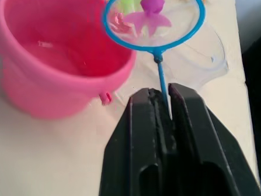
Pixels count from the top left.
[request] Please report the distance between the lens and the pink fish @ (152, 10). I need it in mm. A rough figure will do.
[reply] Approx. 176 millimeters
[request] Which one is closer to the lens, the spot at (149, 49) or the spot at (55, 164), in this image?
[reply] The spot at (149, 49)
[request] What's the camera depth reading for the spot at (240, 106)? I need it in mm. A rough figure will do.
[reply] Approx. 429 millimeters
